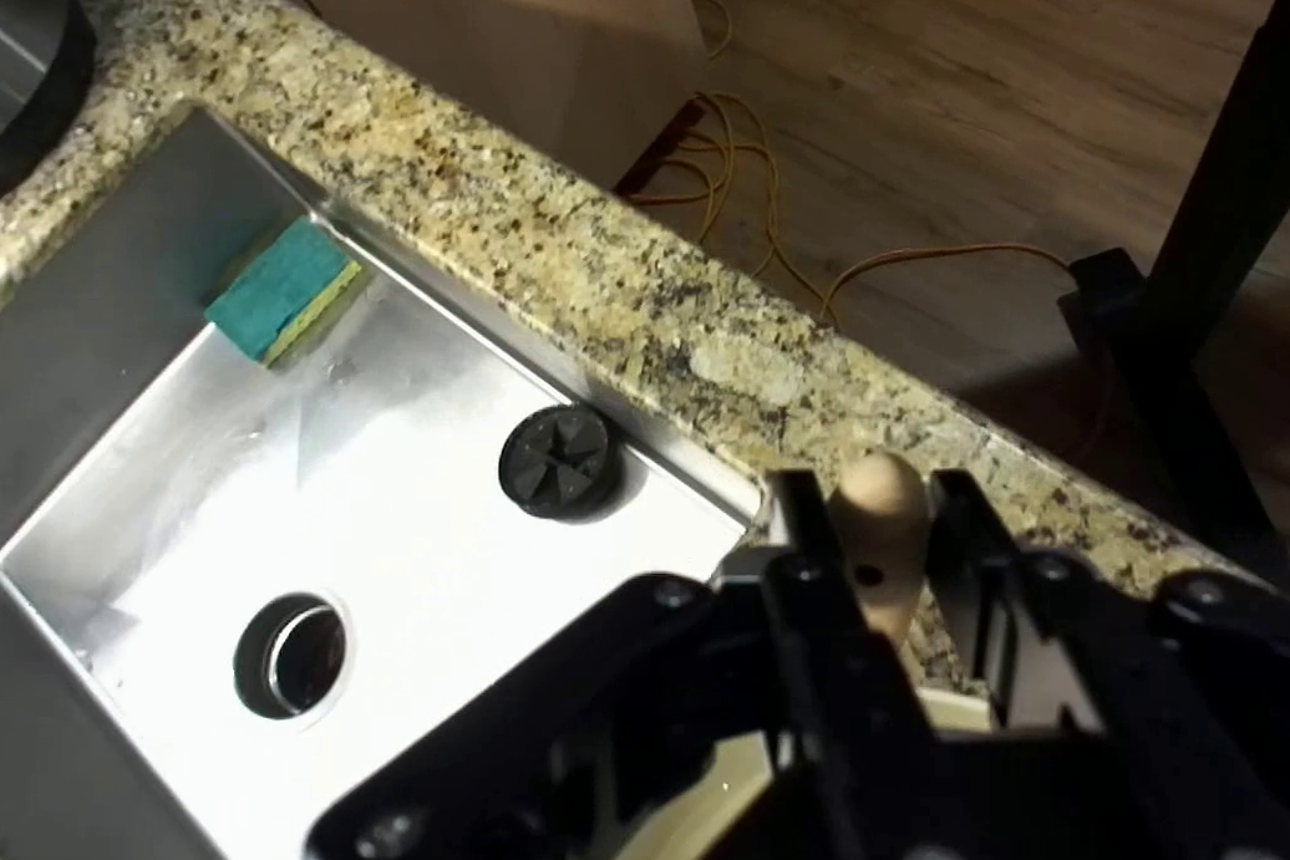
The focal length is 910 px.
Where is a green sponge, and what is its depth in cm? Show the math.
Pixel: (284, 290)
Endpoints: (232, 342), (332, 241)
Apparent span = sqrt((332 - 232)**2 + (342 - 241)**2) = 142 px
True span ~ 11.2 cm
Depth = focal length * true span / apparent span = 910 * 11.2 / 142 = 71.8 cm
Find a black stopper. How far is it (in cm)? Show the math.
Pixel: (559, 461)
Endpoints: (498, 462), (623, 462)
Apparent span = 623 - 498 = 125 px
True span ~ 8.8 cm
Depth = focal length * true span / apparent span = 910 * 8.8 / 125 = 64.1 cm
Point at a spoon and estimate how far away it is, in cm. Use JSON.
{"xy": [882, 512], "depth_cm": 16.1}
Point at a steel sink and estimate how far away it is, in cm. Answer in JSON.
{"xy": [438, 599], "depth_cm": 64.8}
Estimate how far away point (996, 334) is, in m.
1.365
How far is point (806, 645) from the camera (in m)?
0.104
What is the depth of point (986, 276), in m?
1.396
